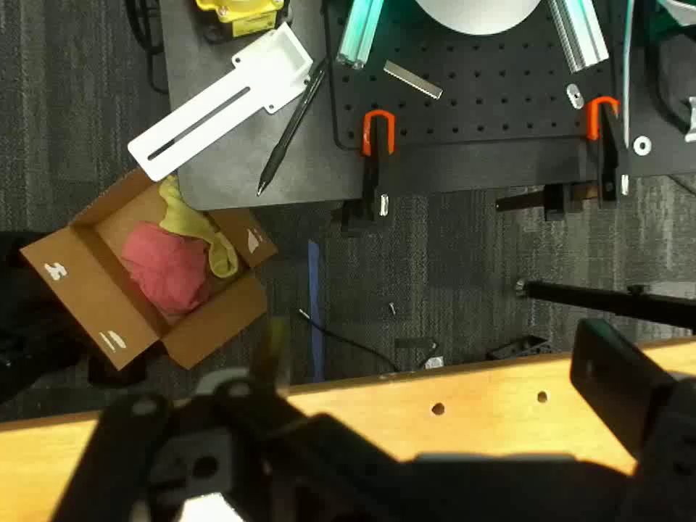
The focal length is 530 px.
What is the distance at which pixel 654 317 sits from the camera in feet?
3.15

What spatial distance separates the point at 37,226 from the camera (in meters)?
1.29

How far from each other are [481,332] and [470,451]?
1.15m

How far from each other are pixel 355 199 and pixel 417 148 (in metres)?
0.08

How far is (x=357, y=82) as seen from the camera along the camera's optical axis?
501 millimetres

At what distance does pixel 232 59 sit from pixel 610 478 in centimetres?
48.0

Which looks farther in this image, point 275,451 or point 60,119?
point 60,119

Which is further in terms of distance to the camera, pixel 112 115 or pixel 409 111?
pixel 112 115

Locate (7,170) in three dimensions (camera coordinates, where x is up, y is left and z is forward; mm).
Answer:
(222, 829, 1274)

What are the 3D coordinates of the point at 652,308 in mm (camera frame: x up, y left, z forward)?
(-85, -542, 963)

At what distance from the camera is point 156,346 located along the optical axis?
133.3 cm

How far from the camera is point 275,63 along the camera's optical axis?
49.2cm

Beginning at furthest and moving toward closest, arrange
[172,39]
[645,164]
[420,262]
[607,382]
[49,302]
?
[420,262], [49,302], [645,164], [172,39], [607,382]

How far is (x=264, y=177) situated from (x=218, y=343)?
0.78 meters

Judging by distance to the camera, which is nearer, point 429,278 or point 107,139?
point 107,139

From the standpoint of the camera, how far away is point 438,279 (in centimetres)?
148.0

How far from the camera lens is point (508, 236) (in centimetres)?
150.6

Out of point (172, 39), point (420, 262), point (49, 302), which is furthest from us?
point (420, 262)

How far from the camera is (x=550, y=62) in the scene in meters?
0.54

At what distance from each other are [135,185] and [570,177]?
3.237ft

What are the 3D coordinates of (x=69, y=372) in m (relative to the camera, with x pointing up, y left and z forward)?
(-0.277, 0.690, 1.299)

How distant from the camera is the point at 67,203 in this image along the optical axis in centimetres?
130.3

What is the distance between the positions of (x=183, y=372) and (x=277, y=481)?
1.34 m
